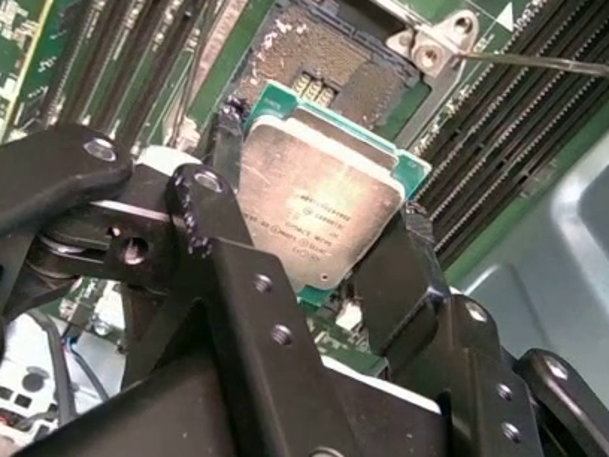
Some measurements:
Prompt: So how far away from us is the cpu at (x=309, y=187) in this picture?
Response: around 0.142 meters

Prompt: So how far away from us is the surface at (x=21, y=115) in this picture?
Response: around 0.178 meters

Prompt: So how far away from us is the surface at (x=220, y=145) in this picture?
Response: around 0.131 meters

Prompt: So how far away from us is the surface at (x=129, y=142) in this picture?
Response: around 0.205 meters

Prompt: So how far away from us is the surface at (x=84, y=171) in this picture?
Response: around 0.095 meters

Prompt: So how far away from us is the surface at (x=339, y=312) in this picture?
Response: around 0.230 meters

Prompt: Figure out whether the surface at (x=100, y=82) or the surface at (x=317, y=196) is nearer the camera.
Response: the surface at (x=317, y=196)

